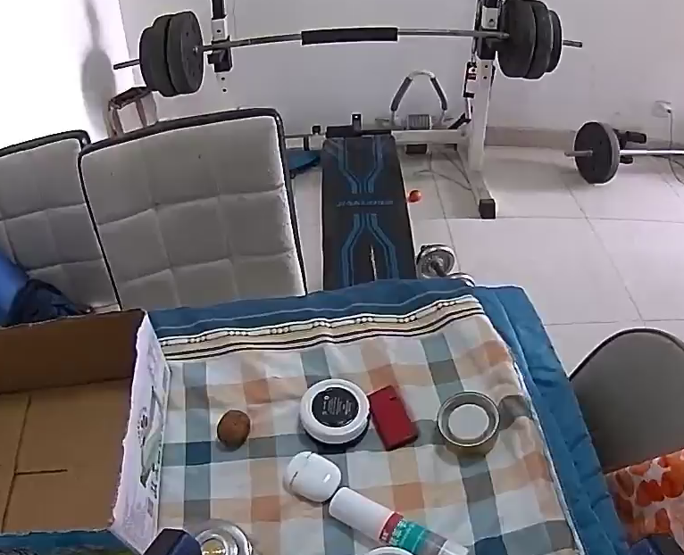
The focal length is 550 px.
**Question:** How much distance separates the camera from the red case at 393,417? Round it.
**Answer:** Around 62 cm.

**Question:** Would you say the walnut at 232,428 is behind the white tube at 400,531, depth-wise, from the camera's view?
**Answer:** Yes.

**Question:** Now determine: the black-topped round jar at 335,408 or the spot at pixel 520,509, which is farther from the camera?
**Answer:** The black-topped round jar at 335,408.

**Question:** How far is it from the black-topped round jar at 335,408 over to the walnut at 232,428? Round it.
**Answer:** Around 13 cm.

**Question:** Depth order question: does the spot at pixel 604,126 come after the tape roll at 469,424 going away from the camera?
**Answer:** Yes.

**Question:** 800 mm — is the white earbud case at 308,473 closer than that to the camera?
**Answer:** Yes.

